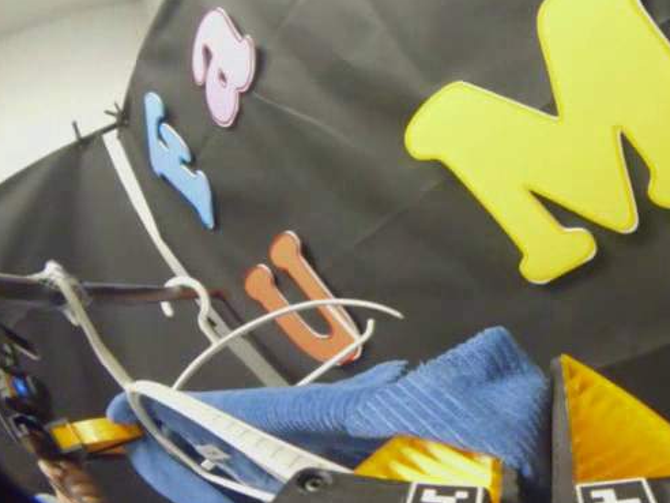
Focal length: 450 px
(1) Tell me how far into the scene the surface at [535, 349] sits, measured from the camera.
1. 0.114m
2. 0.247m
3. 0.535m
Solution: 3
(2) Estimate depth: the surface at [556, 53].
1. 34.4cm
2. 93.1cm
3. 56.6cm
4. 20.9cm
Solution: 1
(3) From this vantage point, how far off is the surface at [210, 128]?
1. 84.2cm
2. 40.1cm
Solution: 1
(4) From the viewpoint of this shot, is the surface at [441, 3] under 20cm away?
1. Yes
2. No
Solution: 2
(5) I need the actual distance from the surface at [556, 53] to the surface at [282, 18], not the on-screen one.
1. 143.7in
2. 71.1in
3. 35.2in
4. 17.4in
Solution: 4
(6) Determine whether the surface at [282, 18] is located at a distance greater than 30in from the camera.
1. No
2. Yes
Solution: 1
